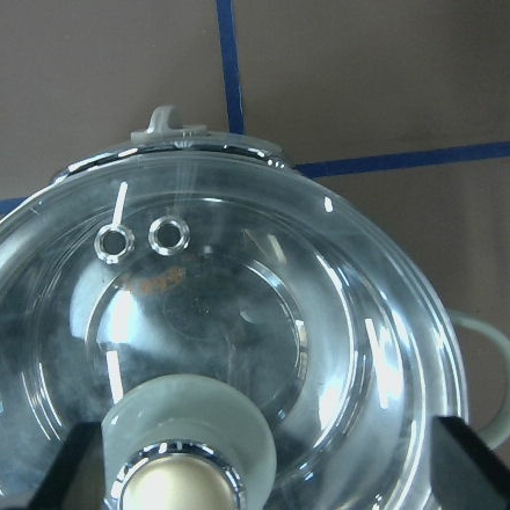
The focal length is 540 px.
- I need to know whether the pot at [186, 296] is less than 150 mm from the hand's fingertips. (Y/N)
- Y
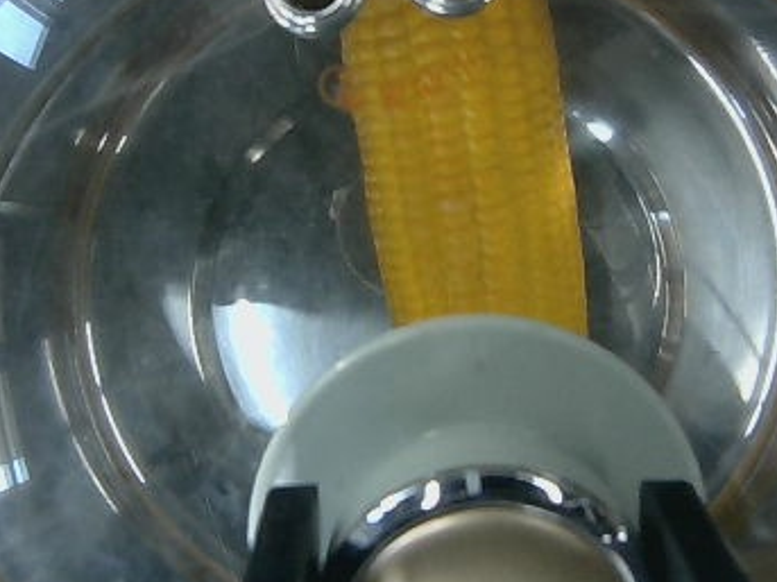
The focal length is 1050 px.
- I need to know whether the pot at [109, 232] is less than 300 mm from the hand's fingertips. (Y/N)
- Y
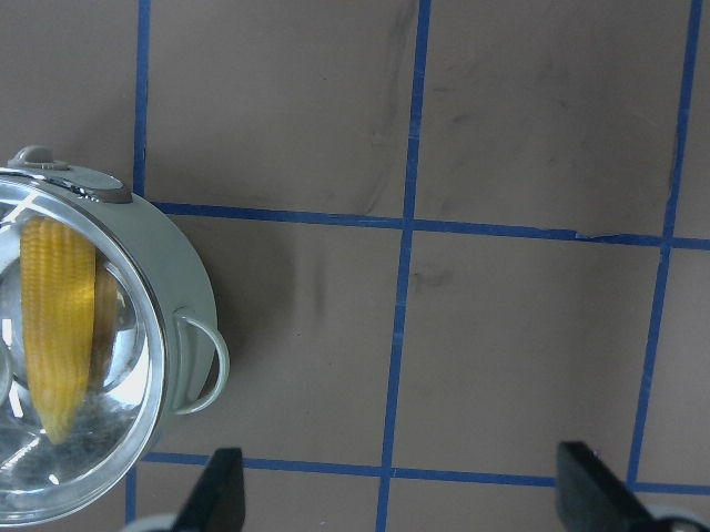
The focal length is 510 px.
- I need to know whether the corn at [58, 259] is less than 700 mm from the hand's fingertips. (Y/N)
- Y
